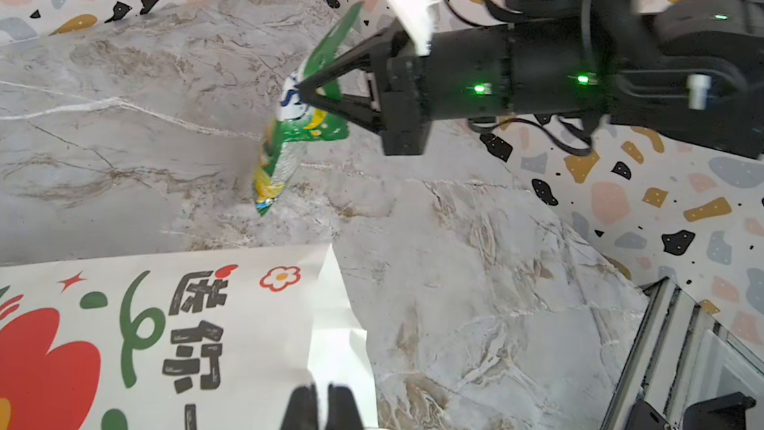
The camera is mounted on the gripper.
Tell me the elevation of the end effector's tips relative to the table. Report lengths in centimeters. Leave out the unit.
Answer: 31.8
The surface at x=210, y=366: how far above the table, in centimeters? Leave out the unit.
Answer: 24.4
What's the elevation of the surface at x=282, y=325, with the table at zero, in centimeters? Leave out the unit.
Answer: 25.8
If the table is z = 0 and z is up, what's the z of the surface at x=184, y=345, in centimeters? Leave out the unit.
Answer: 23.7
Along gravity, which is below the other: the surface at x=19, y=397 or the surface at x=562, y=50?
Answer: surface at x=19, y=397
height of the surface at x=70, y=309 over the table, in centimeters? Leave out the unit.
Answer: 20.7
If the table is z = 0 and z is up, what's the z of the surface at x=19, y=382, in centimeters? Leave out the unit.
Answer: 20.6
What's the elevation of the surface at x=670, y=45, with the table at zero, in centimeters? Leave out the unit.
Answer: 33.8
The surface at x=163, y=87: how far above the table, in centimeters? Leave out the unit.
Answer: 0.0
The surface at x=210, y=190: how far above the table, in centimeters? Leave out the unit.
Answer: 0.0
